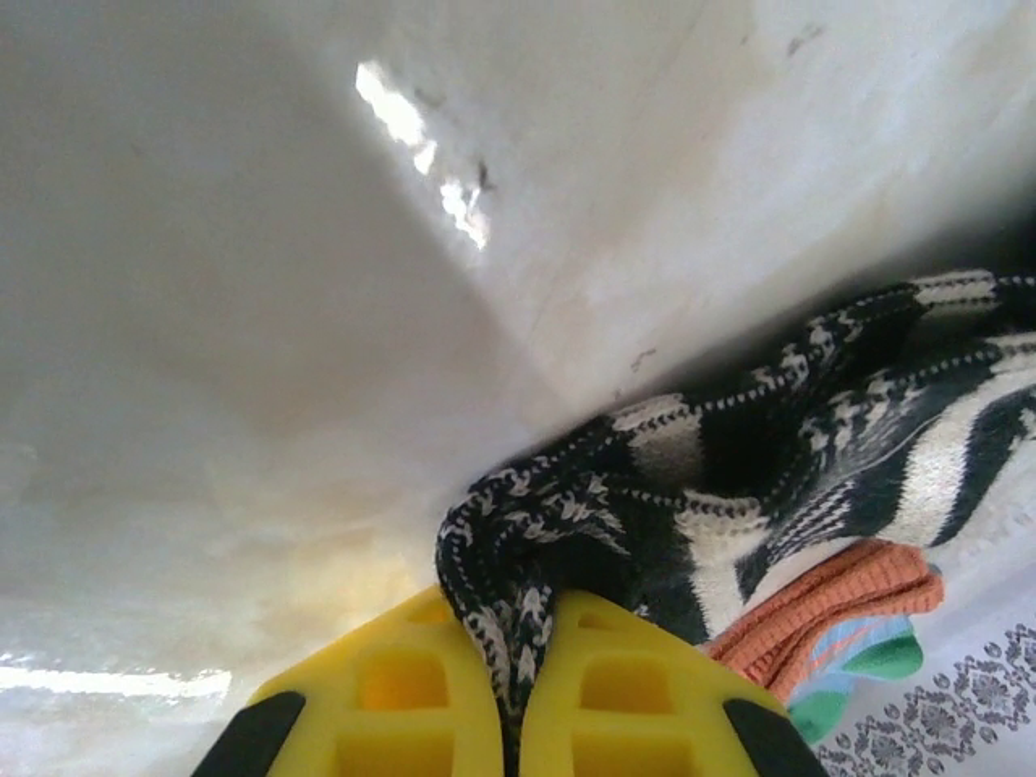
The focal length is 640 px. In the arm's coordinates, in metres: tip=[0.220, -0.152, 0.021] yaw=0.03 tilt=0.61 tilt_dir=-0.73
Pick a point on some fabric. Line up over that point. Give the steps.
Fabric: at (760, 470)
Where the gripper would land: (481, 564)
Offset right in the picture ≈ 0.040 m
Offset up in the picture ≈ 0.015 m
Picture right, in the arm's axes = (cos(yaw), sin(yaw)) = (cos(0.03), sin(0.03)) = (1.000, 0.030)
Picture up, in the arm's axes = (-sin(yaw), cos(yaw)) = (-0.030, 1.000)
Move = offset right × picture right + offset up × picture up = 0.040 × (1.000, 0.030) + 0.015 × (-0.030, 1.000) = (0.040, 0.016) m
Goal = tip + move = (0.220, -0.152) + (0.040, 0.016) = (0.260, -0.136) m
Distance to move = √(0.040² + 0.016²) = 0.043 m
Lined up before moving (within 0.02 m)? 0.043 ≥ 0.02, so no
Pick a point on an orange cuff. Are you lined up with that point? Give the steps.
Orange cuff: at (834, 601)
Where the gripper would land: (481, 564)
Offset right in the picture ≈ 0.116 m
Offset up in the picture ≈ -0.106 m
Picture right, in the arm's axes = (cos(yaw), sin(yaw)) = (cos(0.03), sin(0.03)) = (1.000, 0.030)
Picture up, in the arm's axes = (-sin(yaw), cos(yaw)) = (-0.030, 1.000)
Move = offset right × picture right + offset up × picture up = 0.116 × (1.000, 0.030) + (-0.106) × (-0.030, 1.000) = (0.119, -0.103) m
Goal = tip + move = (0.220, -0.152) + (0.119, -0.103) = (0.339, -0.255) m
Distance to move = √(0.119² + (-0.103)²) = 0.157 m
Lined up (within 0.02 m)? 0.157 ≥ 0.02, so no
